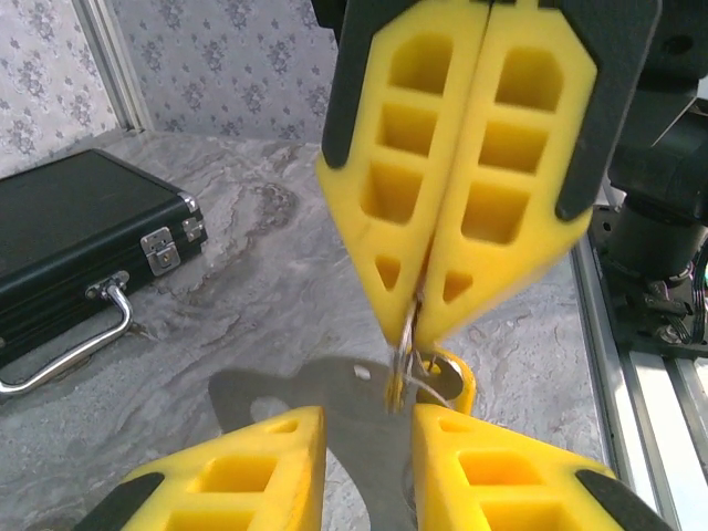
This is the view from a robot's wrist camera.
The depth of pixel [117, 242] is 0.351 meters.
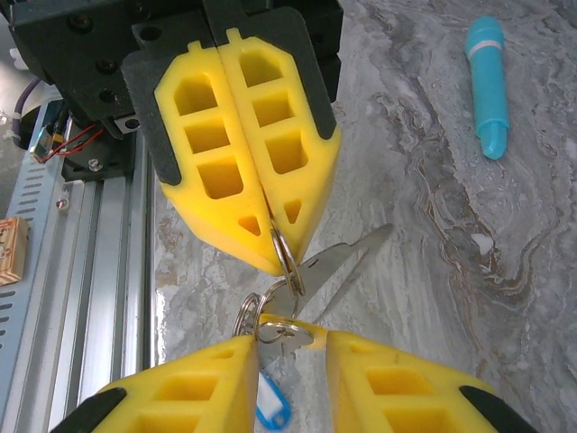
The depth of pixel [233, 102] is 0.096 meters.
